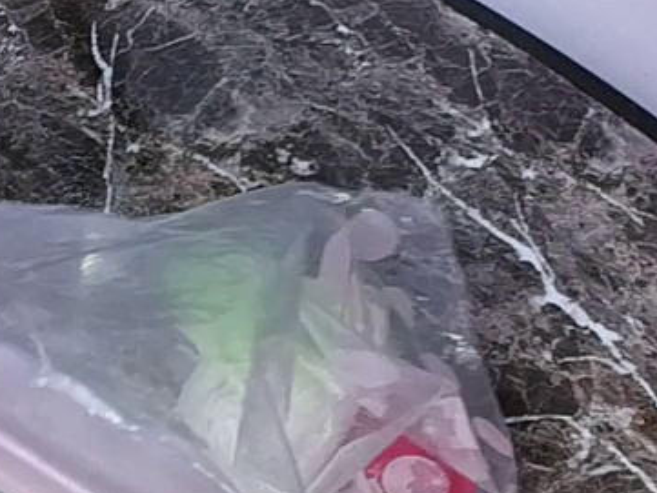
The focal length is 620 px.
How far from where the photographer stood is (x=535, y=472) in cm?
32.6

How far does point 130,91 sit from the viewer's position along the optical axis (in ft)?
1.293

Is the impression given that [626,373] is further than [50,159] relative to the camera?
No

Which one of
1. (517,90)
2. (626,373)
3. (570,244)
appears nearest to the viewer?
(626,373)

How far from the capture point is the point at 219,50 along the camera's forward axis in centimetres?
40.7

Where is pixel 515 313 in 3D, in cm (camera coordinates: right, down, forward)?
(11.0, 4.0, 35.5)

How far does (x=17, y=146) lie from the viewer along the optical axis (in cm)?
37.9

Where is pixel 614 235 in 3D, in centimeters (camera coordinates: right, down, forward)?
(18.4, -0.5, 37.3)

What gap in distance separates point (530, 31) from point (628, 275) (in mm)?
195

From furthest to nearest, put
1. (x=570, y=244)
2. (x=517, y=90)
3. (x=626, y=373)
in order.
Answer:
(x=517, y=90) → (x=570, y=244) → (x=626, y=373)

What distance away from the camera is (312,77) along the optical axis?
0.402m

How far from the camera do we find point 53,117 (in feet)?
1.268

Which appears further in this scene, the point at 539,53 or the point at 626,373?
the point at 539,53

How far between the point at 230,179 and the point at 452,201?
13.6 cm

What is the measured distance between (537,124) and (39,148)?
1.092 ft

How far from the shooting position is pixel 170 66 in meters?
0.401

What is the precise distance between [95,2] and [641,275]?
1.405ft

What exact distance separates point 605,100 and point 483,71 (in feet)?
0.321

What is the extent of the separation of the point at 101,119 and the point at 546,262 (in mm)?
299

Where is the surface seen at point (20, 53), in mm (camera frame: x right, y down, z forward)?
(-225, -140, 403)

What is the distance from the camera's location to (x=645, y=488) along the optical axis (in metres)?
0.322

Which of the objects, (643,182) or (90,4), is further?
(90,4)

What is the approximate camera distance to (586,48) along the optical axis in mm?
410
